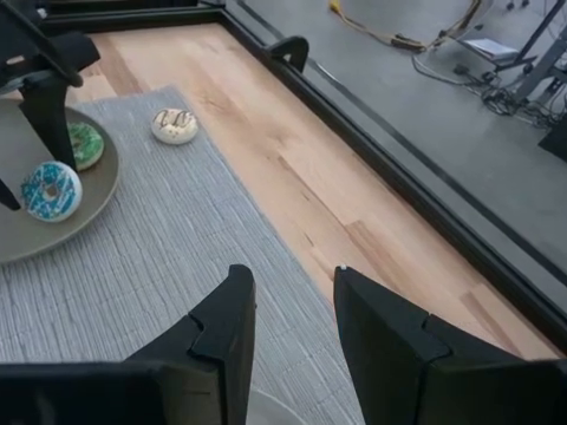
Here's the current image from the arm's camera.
**Question:** Tell me the distance between the surface at 242,360 and the small green donut @ 83,144. Report lengths in centimetres.
**Answer:** 33.6 cm

**Question:** camera to the small green donut @ 83,144 distance pls
Report lengths in centimetres.
**Answer:** 34.7 cm

**Question:** How far back from the lens is the surface at 242,360, in centimetres?
**Answer:** 7.9 cm

**Question:** Give me the depth of the surface at 372,157. Report lengths in centimetres.
**Answer:** 46.9 cm

**Question:** Is the surface at 121,263 more distant from the camera than 10 cm? (yes/no)
**Answer:** yes

**Question:** Identify the one closer to the camera: the surface at 177,316 or the surface at 272,83.
**Answer:** the surface at 177,316

**Question:** How far does the camera sit from the surface at 395,285, in centimetres?
**Answer:** 36.3 cm

